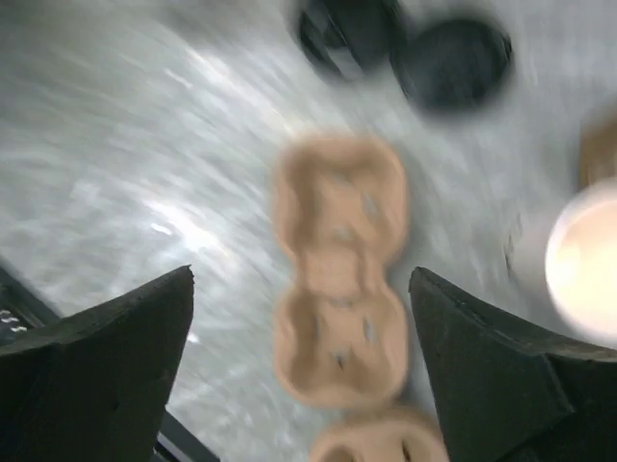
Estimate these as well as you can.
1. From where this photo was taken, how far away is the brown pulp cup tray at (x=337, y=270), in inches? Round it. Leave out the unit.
12
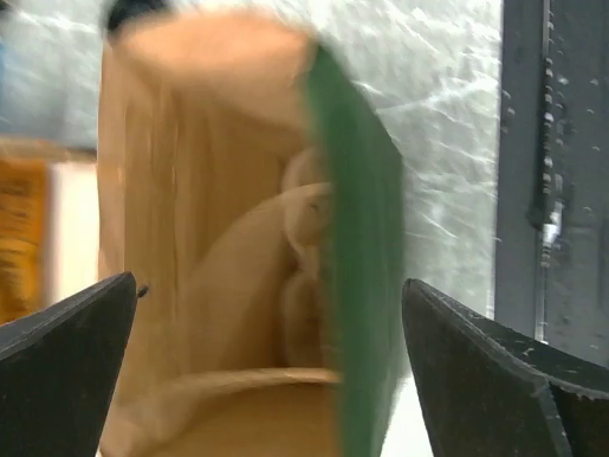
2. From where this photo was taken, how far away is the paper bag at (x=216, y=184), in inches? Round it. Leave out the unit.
13
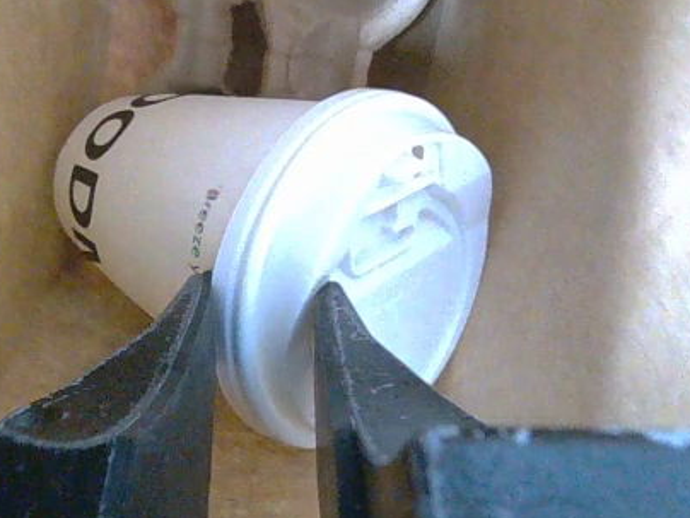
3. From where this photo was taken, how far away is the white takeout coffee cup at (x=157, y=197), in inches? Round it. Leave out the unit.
6
